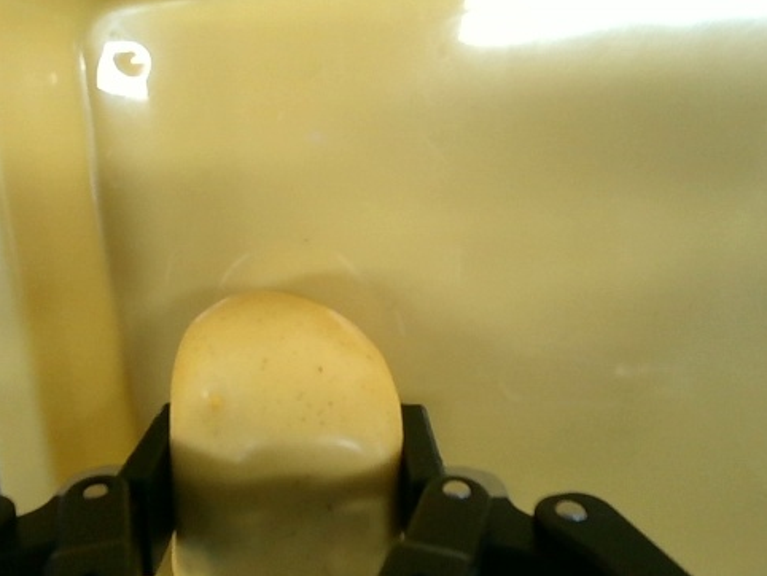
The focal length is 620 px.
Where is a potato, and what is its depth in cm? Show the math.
Pixel: (280, 428)
Edge pixels: (171, 447), (401, 447)
Size in the image = 401 - 171 = 230 px
True size ~ 5.2 cm
Depth = focal length * true size / size in the image = 620 * 5.2 / 230 = 14.0 cm
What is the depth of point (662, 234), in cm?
16.4
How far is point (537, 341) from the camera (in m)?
0.171
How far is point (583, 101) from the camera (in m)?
0.158
